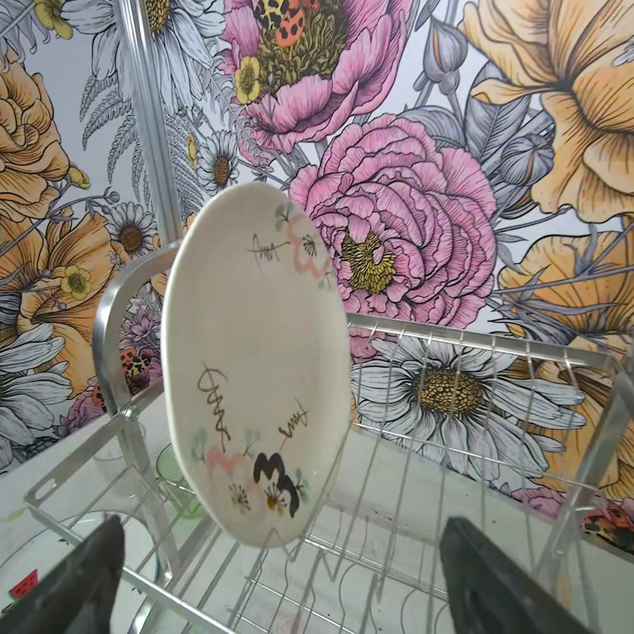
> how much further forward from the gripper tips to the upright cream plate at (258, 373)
About 4.7 inches.
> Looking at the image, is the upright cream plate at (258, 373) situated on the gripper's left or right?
The upright cream plate at (258, 373)? left.
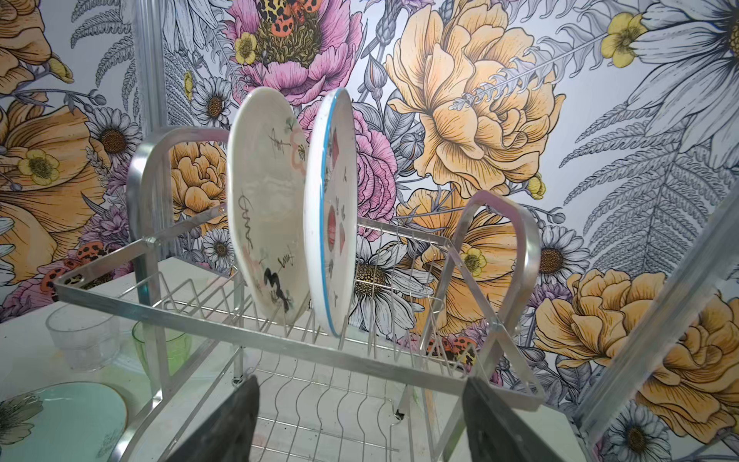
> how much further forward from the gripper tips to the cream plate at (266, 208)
About 6.2 inches.
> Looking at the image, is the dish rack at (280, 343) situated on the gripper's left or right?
The dish rack at (280, 343)? left.
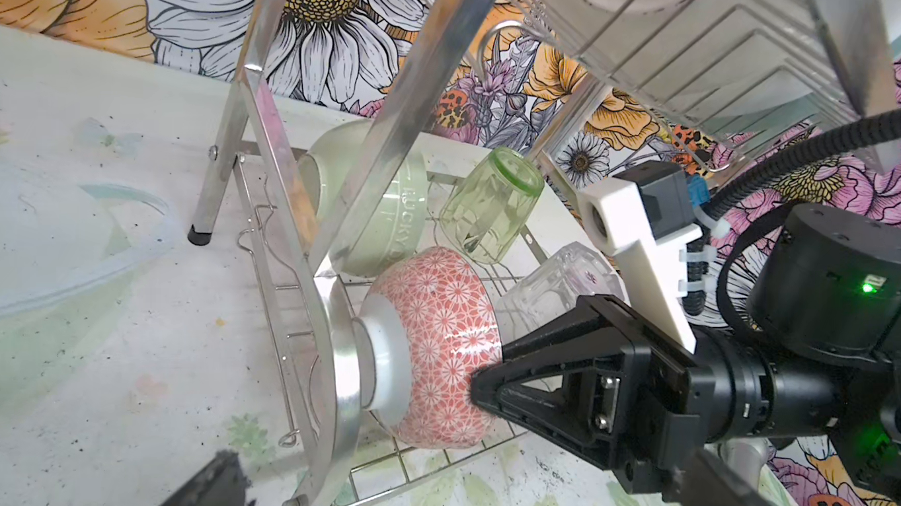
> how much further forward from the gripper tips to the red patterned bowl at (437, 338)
About 4.8 inches.
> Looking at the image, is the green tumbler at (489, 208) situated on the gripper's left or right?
The green tumbler at (489, 208)? right.
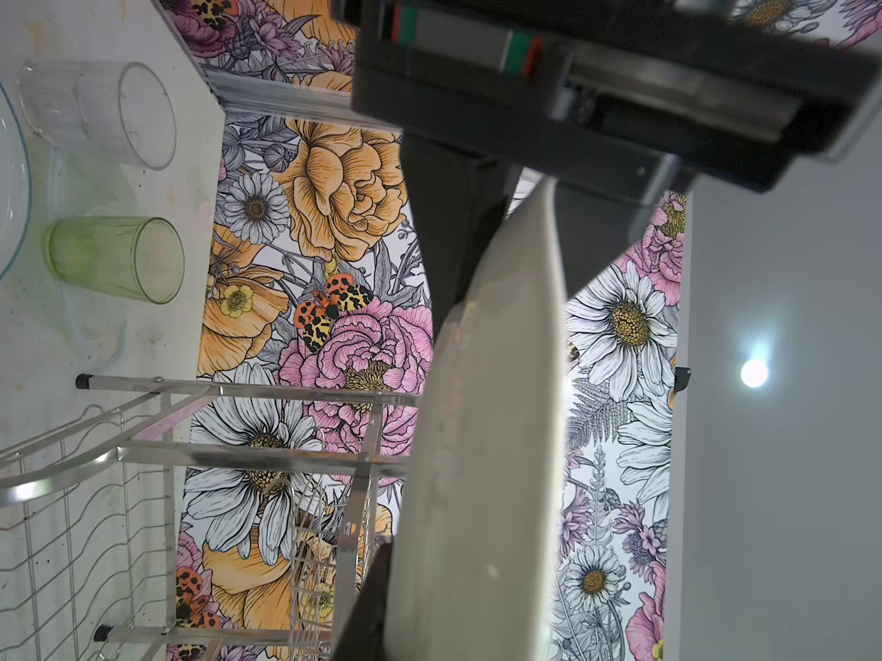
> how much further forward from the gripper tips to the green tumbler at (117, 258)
About 11.3 inches.
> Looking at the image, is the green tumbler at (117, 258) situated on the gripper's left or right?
The green tumbler at (117, 258)? left.
